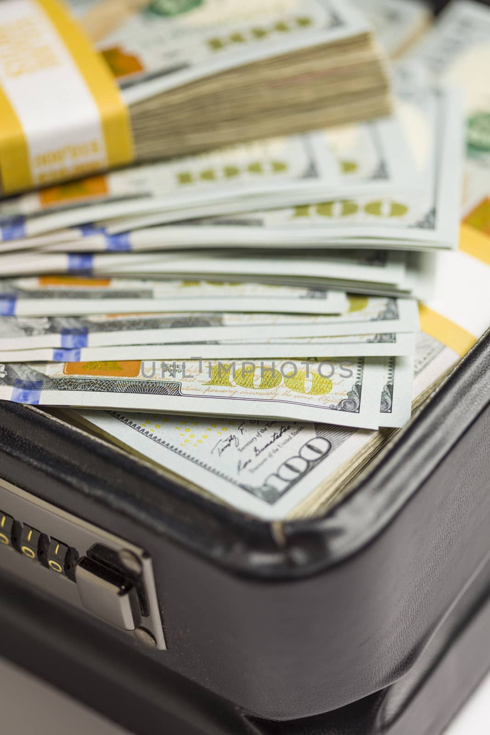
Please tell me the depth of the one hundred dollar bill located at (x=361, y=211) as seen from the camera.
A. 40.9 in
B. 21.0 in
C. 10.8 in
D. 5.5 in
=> C. 10.8 in
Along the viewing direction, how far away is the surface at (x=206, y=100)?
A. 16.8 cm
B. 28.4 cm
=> B. 28.4 cm
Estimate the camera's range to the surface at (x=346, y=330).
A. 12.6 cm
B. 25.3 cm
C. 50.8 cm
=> B. 25.3 cm
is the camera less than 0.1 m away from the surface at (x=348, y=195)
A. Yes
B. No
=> B. No
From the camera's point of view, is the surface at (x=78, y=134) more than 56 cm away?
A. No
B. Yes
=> A. No
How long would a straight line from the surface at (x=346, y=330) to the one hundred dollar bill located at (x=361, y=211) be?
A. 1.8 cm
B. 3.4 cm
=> B. 3.4 cm
